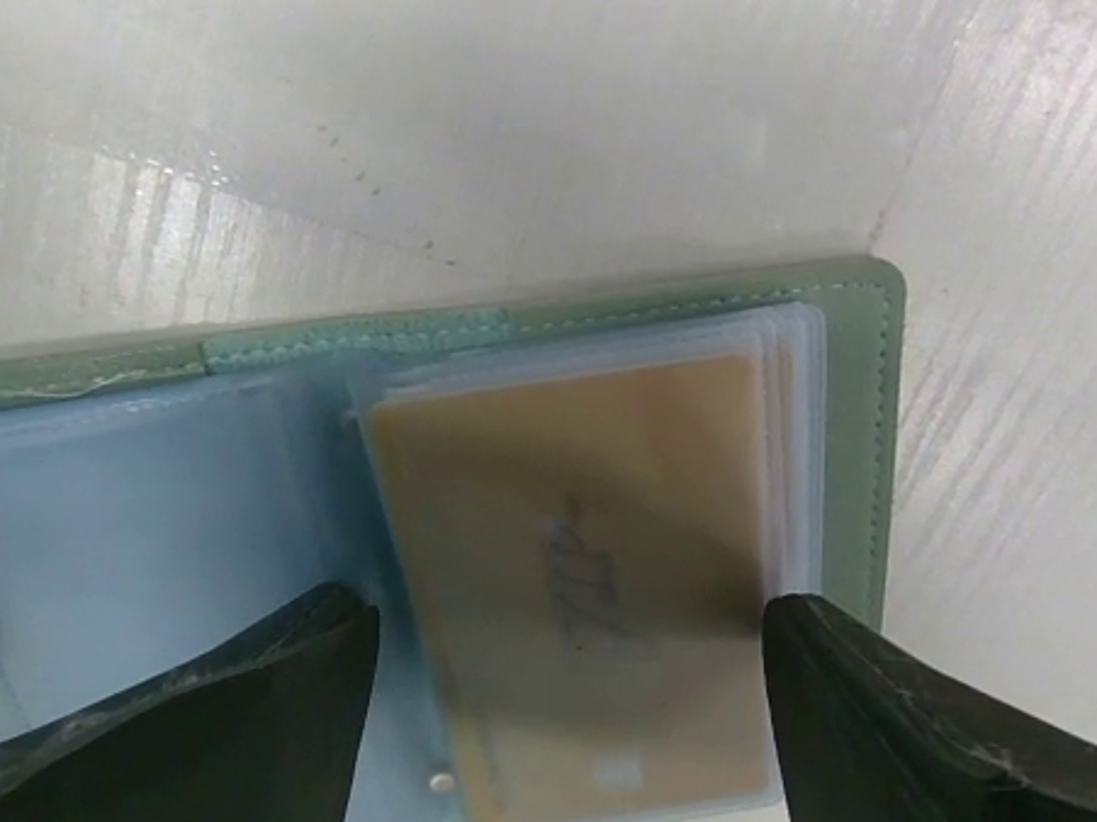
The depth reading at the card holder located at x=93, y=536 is 14.4 cm.
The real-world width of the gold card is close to 5.5 cm.
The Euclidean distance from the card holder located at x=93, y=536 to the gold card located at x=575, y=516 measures 7.3 cm.
